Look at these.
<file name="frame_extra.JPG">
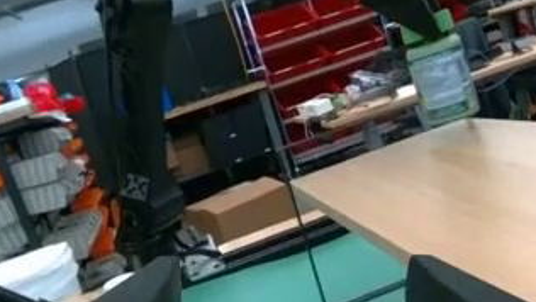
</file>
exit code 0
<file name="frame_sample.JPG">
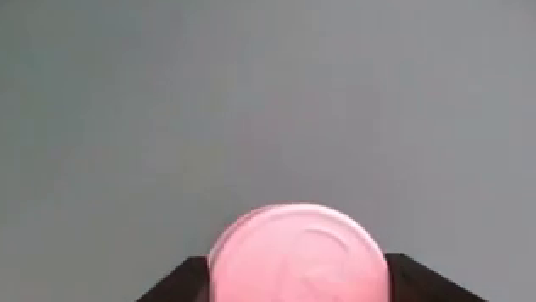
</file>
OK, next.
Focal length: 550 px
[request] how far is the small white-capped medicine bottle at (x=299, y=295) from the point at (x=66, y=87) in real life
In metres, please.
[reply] Straight line: 0.11 m.
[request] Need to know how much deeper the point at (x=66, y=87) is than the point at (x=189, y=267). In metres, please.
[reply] I'd say 0.07 m.
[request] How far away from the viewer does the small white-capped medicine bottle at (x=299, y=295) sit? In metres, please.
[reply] Somewhere near 0.10 m.
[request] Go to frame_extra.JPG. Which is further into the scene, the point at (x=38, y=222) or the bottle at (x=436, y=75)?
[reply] the point at (x=38, y=222)
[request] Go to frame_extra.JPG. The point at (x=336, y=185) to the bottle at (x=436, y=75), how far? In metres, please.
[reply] They're about 0.14 m apart.
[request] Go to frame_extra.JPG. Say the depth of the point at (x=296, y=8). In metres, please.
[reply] It's 4.28 m away.
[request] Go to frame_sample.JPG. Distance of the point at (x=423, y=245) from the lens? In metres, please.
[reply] 0.17 m, roughly.
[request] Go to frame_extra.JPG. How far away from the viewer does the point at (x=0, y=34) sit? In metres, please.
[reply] The point at (x=0, y=34) sits about 4.60 m away.
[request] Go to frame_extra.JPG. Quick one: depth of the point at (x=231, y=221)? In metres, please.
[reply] Looks like 3.10 m.
